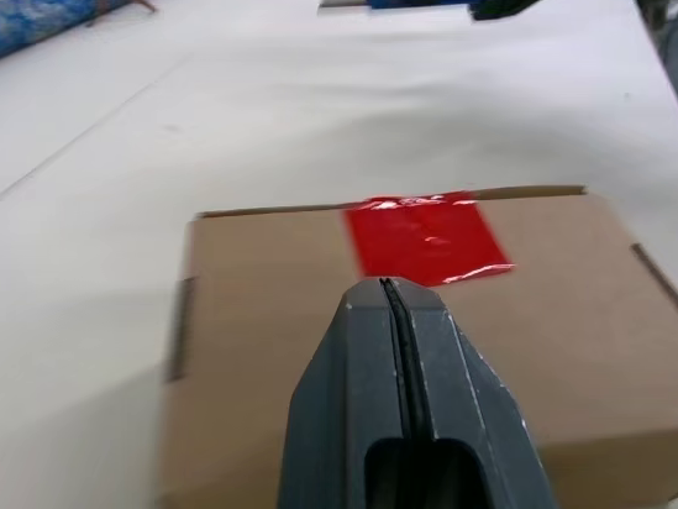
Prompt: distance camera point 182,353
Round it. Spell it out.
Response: Four inches

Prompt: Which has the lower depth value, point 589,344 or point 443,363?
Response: Point 443,363

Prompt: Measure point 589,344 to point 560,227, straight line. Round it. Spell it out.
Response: Two inches

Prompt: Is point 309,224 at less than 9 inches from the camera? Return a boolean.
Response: True

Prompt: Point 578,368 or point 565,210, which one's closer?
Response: Point 578,368

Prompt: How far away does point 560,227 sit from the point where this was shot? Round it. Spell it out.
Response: Six inches

